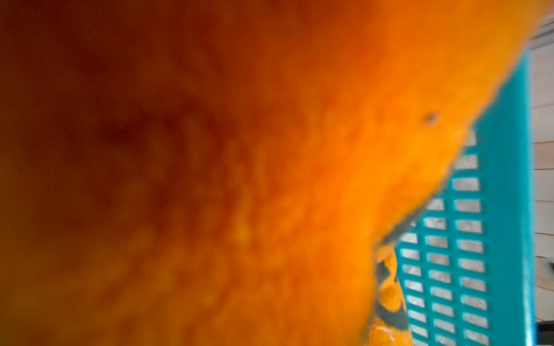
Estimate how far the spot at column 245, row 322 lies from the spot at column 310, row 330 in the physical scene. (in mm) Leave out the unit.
19
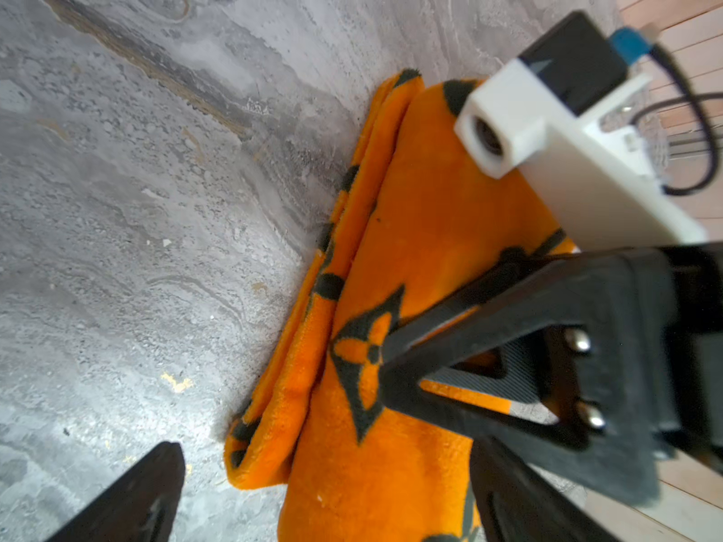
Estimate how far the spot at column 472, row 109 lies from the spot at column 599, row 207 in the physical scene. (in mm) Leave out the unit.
53
